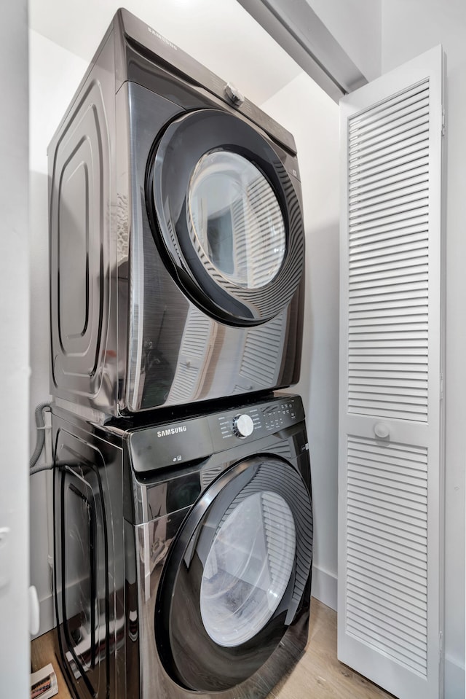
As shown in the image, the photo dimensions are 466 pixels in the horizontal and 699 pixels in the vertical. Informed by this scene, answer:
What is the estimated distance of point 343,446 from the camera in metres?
1.38

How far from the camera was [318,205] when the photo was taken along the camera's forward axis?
1.77 meters

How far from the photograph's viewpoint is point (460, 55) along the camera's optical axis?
122 cm

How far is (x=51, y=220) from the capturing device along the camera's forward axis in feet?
4.46

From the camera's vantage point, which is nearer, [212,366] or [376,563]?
[212,366]

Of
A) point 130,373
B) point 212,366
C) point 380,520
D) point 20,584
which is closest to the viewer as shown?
point 20,584

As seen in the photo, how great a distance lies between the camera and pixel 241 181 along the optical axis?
1126mm

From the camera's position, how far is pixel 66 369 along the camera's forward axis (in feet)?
3.91

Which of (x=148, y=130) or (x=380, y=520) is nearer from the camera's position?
(x=148, y=130)

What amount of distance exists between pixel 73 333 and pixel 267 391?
2.35 ft

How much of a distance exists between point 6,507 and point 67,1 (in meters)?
1.75

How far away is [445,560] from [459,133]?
5.03 feet

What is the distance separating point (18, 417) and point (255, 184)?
1.06 meters

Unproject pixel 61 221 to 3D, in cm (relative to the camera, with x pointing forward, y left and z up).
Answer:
(125, 61, 46)

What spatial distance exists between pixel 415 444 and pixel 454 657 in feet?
2.61

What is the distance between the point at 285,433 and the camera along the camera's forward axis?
124cm

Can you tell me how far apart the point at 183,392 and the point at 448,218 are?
114 centimetres

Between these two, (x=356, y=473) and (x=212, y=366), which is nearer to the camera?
(x=212, y=366)

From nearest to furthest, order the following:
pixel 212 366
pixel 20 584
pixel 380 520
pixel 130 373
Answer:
pixel 20 584, pixel 130 373, pixel 212 366, pixel 380 520

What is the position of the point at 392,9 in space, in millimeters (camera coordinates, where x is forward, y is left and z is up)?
(1400, -636, 1357)

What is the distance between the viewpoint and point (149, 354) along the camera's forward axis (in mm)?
877

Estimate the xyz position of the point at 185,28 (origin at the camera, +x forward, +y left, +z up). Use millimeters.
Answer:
(1446, 197, 1323)

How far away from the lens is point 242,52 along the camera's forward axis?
61.8 inches
